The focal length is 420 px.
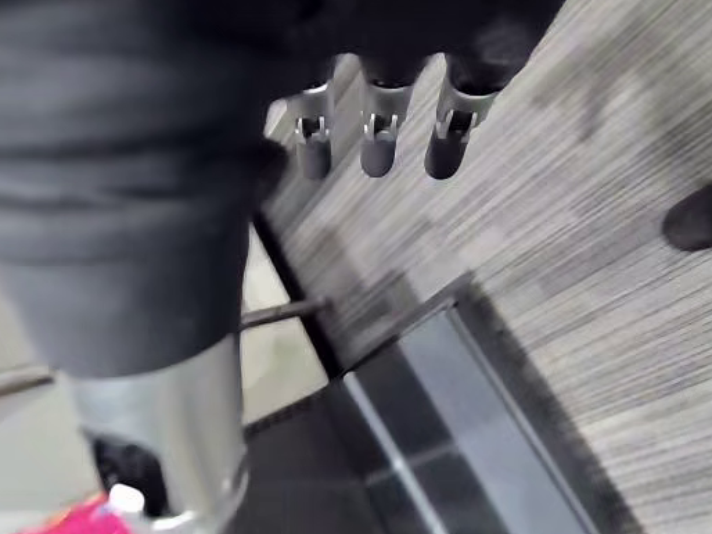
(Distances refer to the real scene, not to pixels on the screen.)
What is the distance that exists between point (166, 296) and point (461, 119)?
122 millimetres

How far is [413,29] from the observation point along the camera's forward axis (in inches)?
2.93

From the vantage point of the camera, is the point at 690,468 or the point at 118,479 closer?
the point at 118,479

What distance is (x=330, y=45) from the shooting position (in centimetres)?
6.5

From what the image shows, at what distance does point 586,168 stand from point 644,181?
2.59 inches

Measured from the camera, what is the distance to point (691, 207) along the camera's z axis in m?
0.53

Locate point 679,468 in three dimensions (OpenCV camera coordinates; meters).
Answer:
(0.410, 0.256, 0.574)

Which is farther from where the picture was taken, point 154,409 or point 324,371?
point 324,371

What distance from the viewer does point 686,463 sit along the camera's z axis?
570 mm

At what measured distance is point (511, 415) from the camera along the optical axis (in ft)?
1.84

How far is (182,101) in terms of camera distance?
4.7cm

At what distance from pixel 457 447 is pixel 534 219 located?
342mm

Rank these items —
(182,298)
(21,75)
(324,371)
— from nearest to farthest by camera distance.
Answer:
1. (21,75)
2. (182,298)
3. (324,371)

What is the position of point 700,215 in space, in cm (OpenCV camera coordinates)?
(39.6, -6.0, 52.2)

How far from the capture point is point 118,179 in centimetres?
4.9

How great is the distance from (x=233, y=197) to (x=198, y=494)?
0.06 meters

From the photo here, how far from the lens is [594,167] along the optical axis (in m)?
0.58

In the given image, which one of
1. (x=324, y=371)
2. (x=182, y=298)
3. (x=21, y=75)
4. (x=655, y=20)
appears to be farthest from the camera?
(x=324, y=371)

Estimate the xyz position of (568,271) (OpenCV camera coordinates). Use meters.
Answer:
(0.296, 0.006, 0.621)

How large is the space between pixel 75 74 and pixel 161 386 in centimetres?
4.7

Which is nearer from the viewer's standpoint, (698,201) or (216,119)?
(216,119)

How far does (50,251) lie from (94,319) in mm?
12

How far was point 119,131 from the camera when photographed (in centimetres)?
4.5
